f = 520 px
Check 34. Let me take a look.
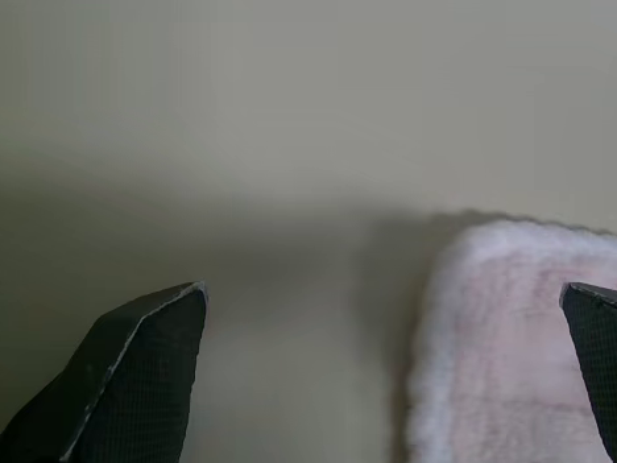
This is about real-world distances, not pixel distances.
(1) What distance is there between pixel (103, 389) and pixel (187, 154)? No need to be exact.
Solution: 6 cm
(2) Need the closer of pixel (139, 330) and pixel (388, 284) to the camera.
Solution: pixel (139, 330)
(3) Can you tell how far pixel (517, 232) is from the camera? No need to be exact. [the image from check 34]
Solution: 13 cm
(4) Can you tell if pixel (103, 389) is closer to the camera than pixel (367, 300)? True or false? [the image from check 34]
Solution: true
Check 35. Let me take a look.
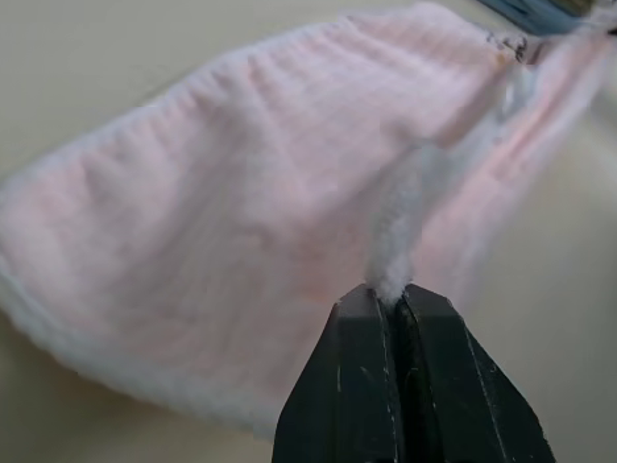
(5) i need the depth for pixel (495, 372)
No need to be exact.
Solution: 7 cm
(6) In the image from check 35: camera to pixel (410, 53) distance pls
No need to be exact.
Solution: 36 cm
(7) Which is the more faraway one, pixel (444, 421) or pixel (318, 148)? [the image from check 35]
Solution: pixel (318, 148)
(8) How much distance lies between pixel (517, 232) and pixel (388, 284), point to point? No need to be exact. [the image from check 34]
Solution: 4 cm
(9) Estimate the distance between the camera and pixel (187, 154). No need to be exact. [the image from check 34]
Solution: 11 cm
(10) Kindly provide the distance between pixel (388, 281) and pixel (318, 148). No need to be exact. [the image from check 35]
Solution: 17 cm
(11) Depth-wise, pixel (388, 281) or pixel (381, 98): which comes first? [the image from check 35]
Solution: pixel (388, 281)
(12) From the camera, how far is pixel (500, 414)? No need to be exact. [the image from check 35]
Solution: 6 cm
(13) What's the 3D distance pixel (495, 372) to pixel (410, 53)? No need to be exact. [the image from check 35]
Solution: 32 cm
